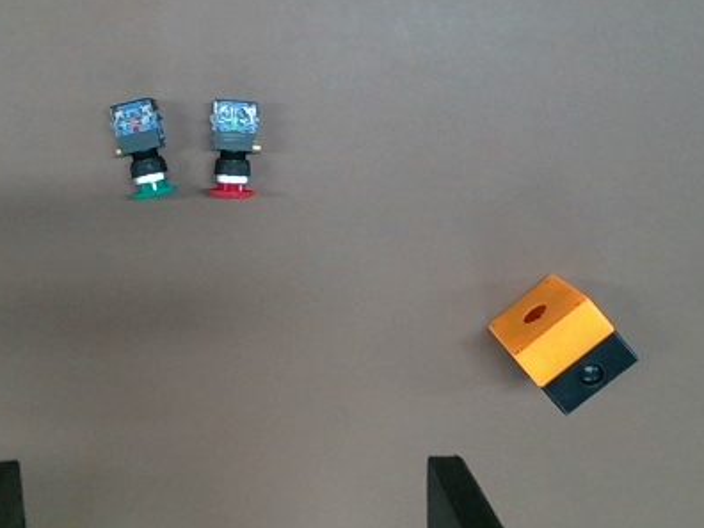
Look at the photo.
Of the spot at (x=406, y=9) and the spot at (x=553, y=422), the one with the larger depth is the spot at (x=553, y=422).
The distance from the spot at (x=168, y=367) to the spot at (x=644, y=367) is sixteen inches.
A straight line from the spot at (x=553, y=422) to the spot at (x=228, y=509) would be twelve inches long.
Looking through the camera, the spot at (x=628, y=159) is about twenty-three inches away.
